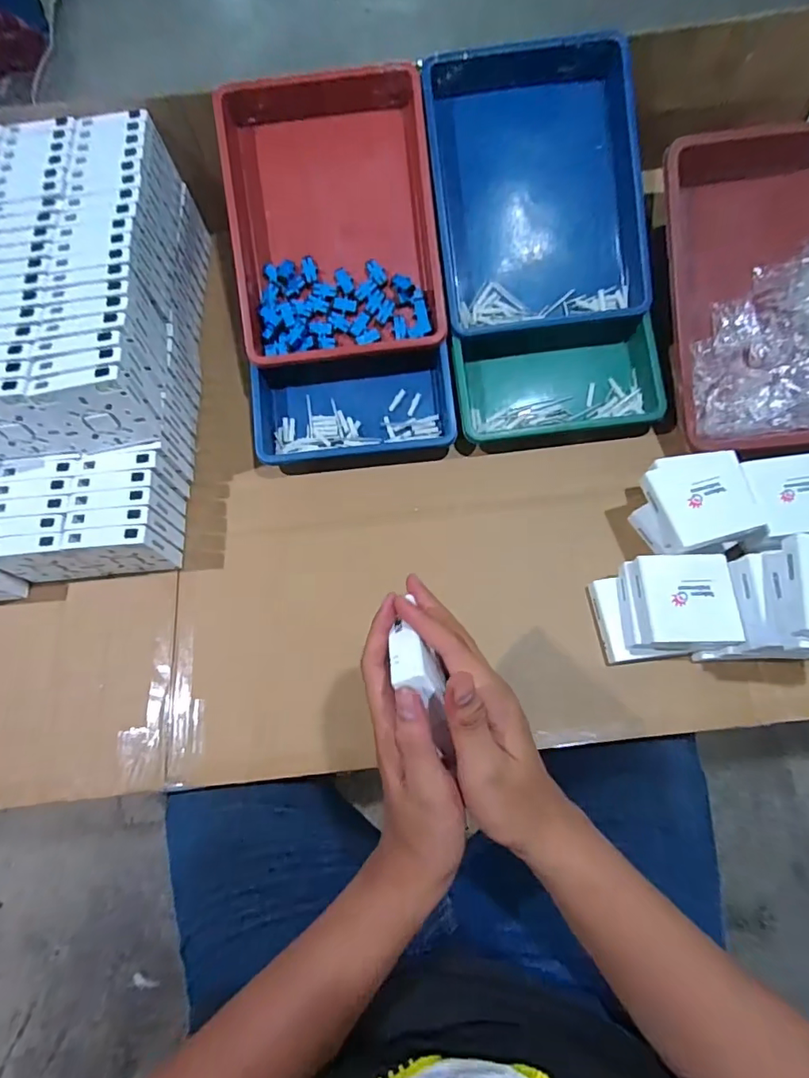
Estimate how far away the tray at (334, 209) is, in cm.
59.4
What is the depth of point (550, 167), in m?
0.56
